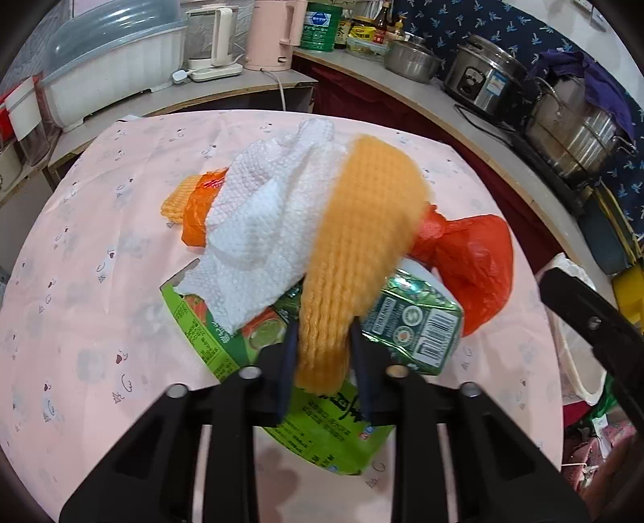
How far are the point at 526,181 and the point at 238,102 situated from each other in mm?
653

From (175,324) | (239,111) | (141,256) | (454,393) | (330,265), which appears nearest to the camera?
(454,393)

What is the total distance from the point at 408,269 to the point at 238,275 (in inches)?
3.82

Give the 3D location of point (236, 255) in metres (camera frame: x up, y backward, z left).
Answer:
(0.003, -0.122, 0.044)

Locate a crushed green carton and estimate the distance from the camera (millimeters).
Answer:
(415, 330), 132 millimeters

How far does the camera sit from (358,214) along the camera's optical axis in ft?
0.380

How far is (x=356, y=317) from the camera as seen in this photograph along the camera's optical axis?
11.5cm

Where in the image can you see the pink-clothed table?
(81,282)

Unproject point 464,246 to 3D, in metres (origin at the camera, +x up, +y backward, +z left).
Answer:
(0.011, -0.160, -0.104)

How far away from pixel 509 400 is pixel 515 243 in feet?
0.712

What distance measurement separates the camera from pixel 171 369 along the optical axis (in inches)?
5.07

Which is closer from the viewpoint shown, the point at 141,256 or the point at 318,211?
the point at 318,211

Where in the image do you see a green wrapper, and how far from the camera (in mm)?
(322, 427), 114 mm

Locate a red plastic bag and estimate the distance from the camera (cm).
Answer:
[471,258], 15.7 cm

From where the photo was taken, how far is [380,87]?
0.456m

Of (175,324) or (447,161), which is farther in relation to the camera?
(447,161)

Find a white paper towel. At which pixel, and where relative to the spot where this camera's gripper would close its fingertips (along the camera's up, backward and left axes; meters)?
(262, 225), offset (0.053, 0.009, 0.030)

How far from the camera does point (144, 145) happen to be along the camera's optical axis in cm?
24.8

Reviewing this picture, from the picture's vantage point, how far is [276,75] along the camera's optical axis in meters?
0.528

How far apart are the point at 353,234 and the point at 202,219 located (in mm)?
107

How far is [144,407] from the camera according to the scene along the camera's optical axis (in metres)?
0.109

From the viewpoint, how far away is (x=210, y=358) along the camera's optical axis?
4.94 inches

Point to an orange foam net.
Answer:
[362, 241]
